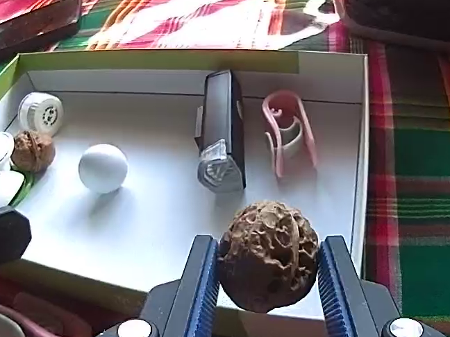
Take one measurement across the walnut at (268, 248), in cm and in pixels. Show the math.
Physical size ≈ 3.1 cm
Endpoints: (264, 313), (272, 201)
Apparent size = √((272 - 264)² + (313 - 201)²) = 112 px
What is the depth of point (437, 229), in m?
0.19
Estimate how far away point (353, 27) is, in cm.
28.7
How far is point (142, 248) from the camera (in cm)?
19.2
